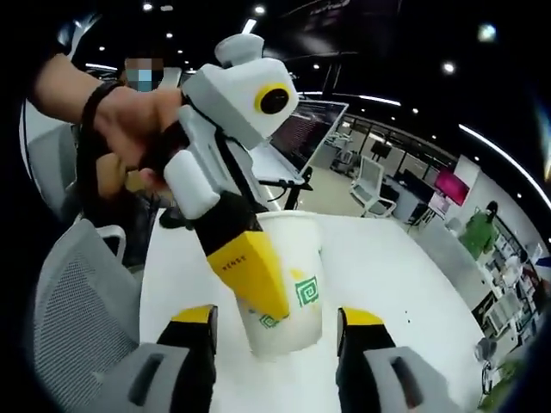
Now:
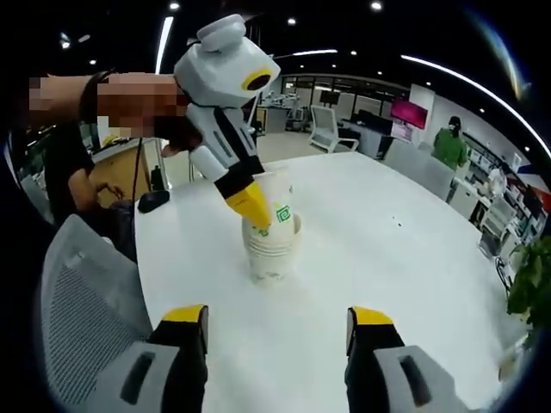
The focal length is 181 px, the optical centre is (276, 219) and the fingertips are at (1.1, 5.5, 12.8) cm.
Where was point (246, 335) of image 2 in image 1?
[240, 400]
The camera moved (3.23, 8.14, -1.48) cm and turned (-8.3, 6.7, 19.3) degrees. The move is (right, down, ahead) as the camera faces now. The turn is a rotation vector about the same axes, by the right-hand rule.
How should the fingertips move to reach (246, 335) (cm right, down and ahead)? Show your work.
Same point in image 1: (240, 400)
Lens distortion: too large to triangulate
Depth by eye ≈ 20.1 cm
Right of the camera ≈ -3.9 cm
Down from the camera ≈ 15.4 cm
Offset = (right, down, depth) - fingertips = (-3.9, 15.4, 20.1) - (1.1, 5.5, 12.8) = (-5.0, 9.9, 7.3) cm
Between the fingers? no
